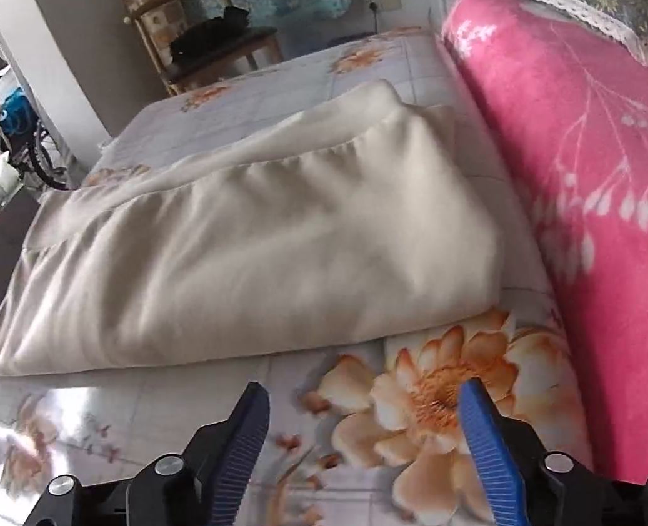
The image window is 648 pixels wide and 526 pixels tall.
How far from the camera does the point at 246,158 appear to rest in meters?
0.303

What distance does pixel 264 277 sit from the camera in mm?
212

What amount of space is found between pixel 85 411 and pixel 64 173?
2079mm

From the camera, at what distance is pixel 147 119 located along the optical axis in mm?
633

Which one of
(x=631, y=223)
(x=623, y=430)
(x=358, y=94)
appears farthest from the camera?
(x=358, y=94)

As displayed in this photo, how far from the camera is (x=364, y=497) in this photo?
0.146 metres

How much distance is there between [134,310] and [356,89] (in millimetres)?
261

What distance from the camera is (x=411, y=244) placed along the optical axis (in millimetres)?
193

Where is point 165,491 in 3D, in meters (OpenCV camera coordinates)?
(-0.031, 0.042, 0.059)

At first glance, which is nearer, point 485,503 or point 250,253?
point 485,503

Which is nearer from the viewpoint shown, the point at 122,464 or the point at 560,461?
the point at 560,461

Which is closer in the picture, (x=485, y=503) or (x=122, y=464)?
(x=485, y=503)

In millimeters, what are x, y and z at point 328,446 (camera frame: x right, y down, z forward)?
(1, 88, 172)

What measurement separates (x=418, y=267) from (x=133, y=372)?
21.0 cm

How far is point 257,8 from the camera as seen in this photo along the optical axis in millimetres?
1503

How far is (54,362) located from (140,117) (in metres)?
0.561

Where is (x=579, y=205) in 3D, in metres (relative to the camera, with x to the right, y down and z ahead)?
(0.158, -0.040, 0.201)

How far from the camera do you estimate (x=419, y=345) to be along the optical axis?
18.3cm

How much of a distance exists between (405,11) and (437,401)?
1866 millimetres

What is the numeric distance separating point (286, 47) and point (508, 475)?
1.898 meters

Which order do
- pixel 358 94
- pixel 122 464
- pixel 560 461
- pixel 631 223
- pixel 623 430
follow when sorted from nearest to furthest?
pixel 560 461 → pixel 623 430 → pixel 631 223 → pixel 122 464 → pixel 358 94

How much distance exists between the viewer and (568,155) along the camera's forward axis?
22.3 cm

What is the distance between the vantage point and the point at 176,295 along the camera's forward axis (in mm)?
220
